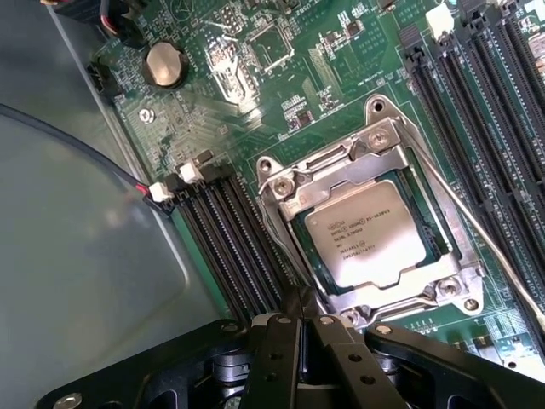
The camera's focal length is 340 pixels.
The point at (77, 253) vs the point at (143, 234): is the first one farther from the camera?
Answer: no
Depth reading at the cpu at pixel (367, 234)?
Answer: 14.7cm
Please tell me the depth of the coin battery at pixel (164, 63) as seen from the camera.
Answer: 16.3cm
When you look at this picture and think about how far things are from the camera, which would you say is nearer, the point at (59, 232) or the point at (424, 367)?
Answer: the point at (424, 367)
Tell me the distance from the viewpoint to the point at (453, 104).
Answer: 13.1cm
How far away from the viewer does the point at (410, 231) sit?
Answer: 14.2cm
